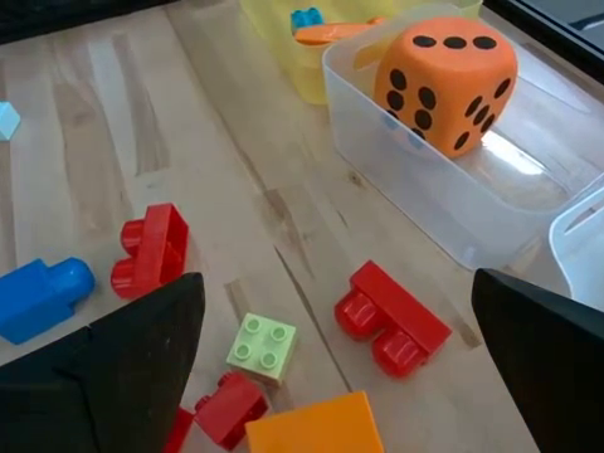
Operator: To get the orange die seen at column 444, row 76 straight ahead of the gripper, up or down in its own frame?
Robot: up
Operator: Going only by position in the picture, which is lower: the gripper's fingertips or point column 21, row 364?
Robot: point column 21, row 364
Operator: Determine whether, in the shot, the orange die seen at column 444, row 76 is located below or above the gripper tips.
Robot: above
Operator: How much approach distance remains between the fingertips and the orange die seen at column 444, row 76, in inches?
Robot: 7.8 in
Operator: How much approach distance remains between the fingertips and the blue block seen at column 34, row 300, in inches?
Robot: 4.6 in
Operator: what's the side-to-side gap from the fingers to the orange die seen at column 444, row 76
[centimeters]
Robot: right 8.1 cm
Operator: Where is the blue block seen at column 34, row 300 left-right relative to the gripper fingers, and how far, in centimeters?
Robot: left 17.7 cm
